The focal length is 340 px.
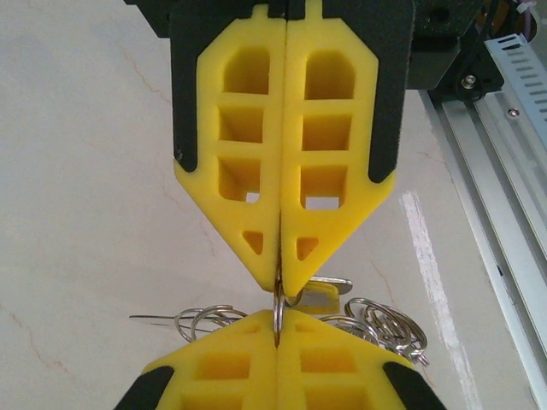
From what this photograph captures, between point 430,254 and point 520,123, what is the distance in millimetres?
164

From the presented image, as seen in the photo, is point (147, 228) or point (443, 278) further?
point (147, 228)

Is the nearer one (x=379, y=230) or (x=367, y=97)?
(x=367, y=97)

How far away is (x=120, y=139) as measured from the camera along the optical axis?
1.184 feet

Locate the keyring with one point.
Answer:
(195,323)

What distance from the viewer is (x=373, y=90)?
0.238 ft

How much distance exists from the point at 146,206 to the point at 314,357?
284 millimetres

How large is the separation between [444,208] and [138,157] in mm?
299

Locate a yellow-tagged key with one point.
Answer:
(325, 295)

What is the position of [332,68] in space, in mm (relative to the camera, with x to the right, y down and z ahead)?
(13, -31, 76)

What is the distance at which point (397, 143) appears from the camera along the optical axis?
0.074m

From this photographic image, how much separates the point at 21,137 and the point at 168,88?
0.176 m

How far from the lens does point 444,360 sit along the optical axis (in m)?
0.239

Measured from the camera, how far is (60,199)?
1.104 ft

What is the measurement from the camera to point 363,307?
26.1 centimetres

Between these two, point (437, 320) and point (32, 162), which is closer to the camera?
point (437, 320)

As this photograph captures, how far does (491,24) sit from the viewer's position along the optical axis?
1.177 feet

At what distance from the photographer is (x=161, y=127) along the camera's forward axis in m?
0.362

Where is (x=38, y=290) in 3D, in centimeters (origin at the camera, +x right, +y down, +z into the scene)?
(-21.0, 7.7, 29.7)
